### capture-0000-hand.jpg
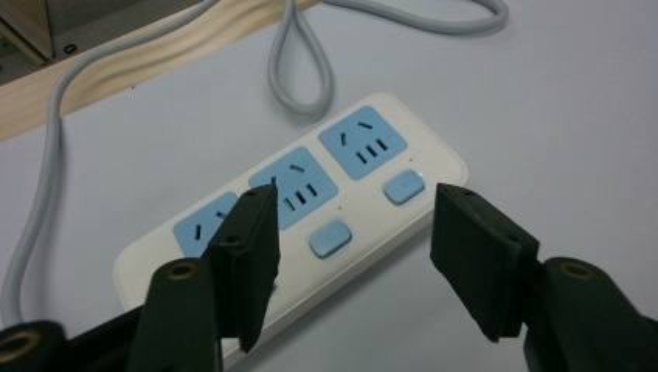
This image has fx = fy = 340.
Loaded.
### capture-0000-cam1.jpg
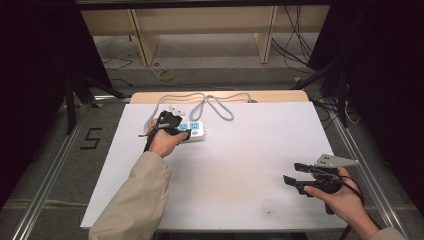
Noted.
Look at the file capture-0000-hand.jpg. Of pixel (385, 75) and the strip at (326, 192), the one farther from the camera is pixel (385, 75).
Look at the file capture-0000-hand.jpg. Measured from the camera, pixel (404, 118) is 175 mm away.
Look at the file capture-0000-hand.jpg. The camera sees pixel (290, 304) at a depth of 140 mm.
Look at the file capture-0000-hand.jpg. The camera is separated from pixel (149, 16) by 1358 mm.
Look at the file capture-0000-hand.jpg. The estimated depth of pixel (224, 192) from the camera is 166 mm.
